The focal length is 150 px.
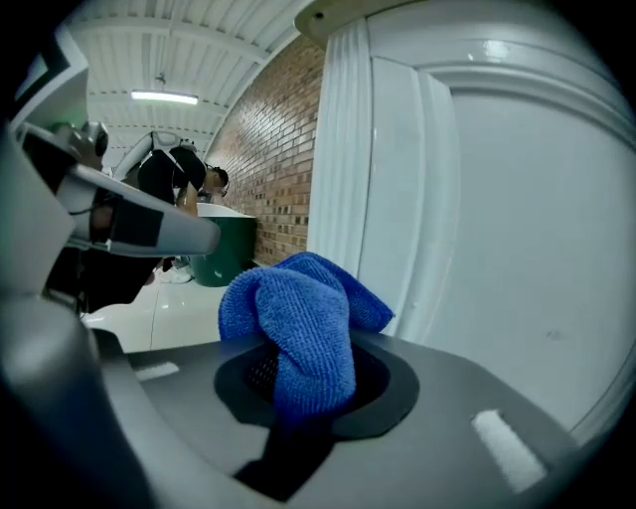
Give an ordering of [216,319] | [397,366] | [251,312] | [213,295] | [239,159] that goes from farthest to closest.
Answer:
[239,159] → [213,295] → [216,319] → [251,312] → [397,366]

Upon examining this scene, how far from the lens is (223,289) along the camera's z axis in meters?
0.93

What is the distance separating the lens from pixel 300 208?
2.615ft

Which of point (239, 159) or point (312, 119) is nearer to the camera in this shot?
point (312, 119)

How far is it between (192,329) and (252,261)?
2.622 feet

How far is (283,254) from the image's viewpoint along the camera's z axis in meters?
0.95

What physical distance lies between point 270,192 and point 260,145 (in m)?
0.50

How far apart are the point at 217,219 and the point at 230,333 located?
37.09 inches

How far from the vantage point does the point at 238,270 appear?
1067 mm

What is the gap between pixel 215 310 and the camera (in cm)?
69.4

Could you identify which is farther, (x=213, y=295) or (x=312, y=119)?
(x=213, y=295)

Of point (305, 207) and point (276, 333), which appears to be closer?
point (276, 333)

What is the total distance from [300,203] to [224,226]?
0.51 m

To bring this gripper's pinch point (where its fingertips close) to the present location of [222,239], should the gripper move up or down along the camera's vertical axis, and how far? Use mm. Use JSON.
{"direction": "up", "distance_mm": 132}

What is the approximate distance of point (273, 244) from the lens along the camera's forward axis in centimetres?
102.4

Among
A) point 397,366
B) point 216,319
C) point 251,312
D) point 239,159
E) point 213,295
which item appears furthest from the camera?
point 239,159

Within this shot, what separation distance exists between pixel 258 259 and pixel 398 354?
1293 millimetres

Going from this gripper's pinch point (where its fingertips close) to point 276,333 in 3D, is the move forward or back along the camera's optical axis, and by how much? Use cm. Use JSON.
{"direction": "back", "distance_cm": 3.8}

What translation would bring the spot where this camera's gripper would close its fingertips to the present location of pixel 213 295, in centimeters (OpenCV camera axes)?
(-68.1, 23.5, 72.4)

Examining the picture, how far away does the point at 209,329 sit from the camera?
1.810 feet

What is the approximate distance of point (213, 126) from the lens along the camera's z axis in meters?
2.44

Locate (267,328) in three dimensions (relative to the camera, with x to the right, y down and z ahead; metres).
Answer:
(-0.028, 0.041, 0.072)

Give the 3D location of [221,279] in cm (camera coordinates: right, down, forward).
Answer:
(-70.4, 20.5, 95.1)

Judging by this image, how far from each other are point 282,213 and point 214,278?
670 mm

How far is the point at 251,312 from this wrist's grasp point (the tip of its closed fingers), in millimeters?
45

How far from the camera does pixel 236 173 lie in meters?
1.51

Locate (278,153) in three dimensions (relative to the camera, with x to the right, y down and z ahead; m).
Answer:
(-0.277, -0.662, 0.894)
